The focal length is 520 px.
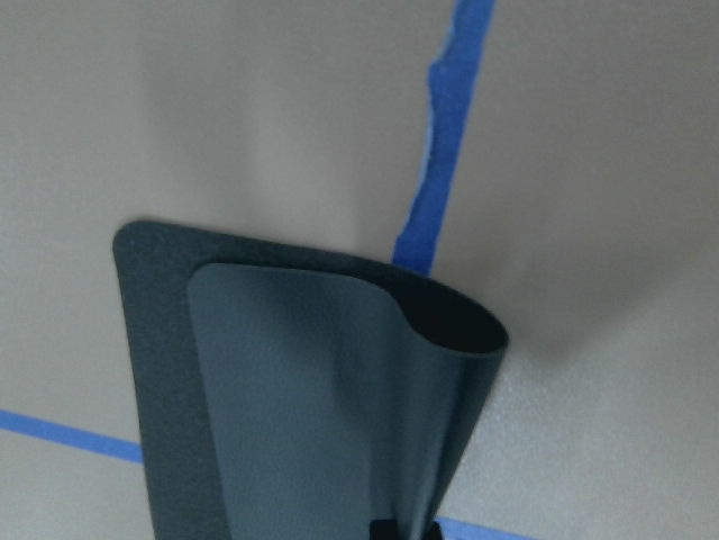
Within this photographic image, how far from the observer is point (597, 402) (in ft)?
0.521

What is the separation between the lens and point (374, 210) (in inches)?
5.57

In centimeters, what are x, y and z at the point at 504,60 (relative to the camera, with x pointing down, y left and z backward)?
(-4.8, -3.4, -12.0)

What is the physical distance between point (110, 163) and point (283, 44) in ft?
0.204

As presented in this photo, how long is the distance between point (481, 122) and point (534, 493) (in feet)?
0.424

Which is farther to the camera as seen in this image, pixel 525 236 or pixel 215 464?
pixel 215 464

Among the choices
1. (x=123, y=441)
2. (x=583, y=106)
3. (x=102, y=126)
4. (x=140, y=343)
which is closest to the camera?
(x=583, y=106)

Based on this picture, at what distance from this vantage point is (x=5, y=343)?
0.189m

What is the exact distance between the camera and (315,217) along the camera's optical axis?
0.145 meters

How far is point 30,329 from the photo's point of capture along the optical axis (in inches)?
7.22

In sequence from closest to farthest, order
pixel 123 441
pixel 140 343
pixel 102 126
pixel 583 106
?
pixel 583 106 → pixel 102 126 → pixel 140 343 → pixel 123 441

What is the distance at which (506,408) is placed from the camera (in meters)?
0.166

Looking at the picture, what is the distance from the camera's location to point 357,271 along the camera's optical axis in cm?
15.0

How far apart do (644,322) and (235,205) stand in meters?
0.119

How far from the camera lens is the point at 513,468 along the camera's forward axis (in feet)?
0.579

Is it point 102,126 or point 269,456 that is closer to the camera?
point 102,126

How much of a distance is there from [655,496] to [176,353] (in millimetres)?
168

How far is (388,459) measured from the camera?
15.2cm

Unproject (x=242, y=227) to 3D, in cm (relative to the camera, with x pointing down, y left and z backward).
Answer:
(-1.2, 3.4, -15.1)

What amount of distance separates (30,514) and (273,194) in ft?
0.691

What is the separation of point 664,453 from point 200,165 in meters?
0.166

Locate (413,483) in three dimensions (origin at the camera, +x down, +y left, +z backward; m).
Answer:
(0.058, -0.015, -0.140)

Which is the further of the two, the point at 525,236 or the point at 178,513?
the point at 178,513
